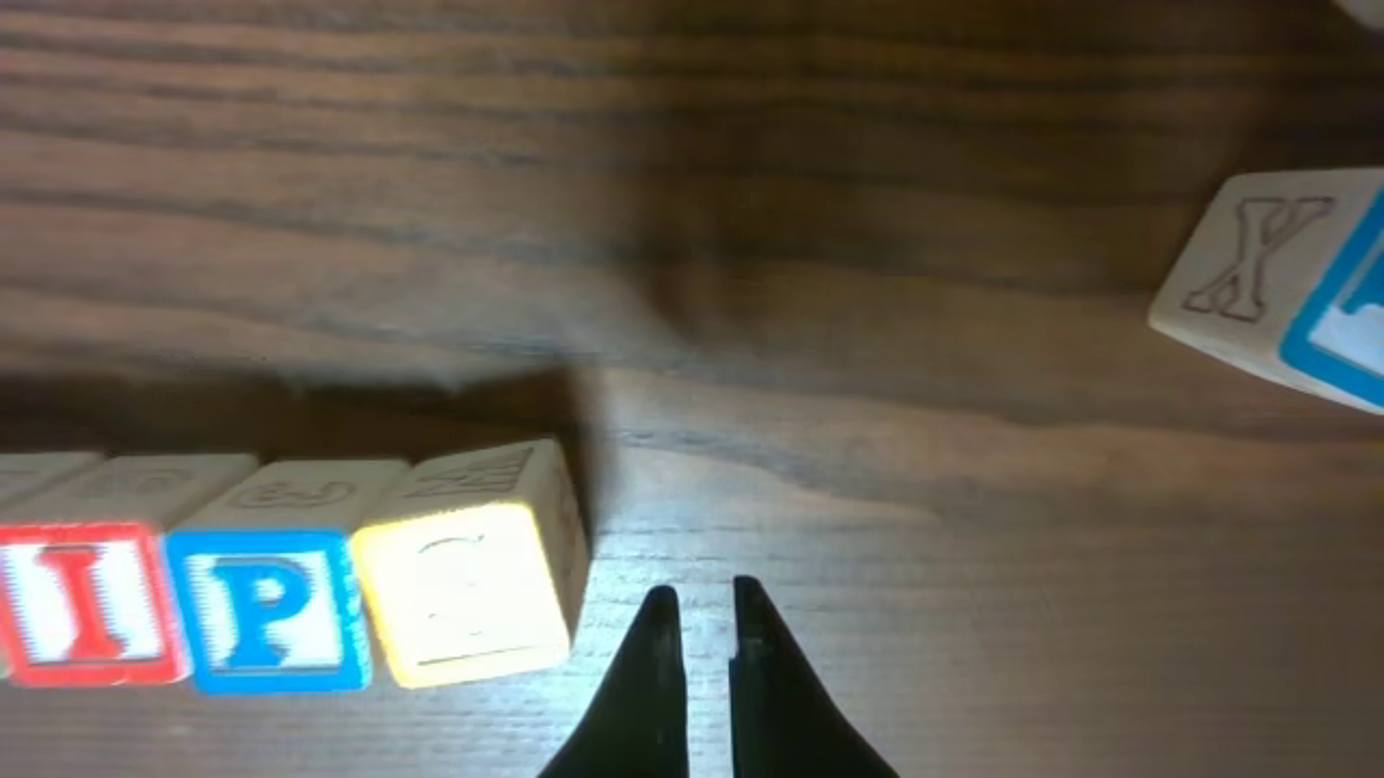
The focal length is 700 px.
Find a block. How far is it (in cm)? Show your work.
Position in the image: (468, 550)
Edge pixels: (363, 586), (585, 545)
Span in pixels = sqrt((585 - 363)^2 + (586 - 545)^2) = 226 px
Real span ≈ 3.9 cm
Distance = focal length * real span / span in pixels = 700 * 3.9 / 226 = 12.1 cm
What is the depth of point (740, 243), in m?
0.128
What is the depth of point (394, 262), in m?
0.129
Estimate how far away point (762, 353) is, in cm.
13.4
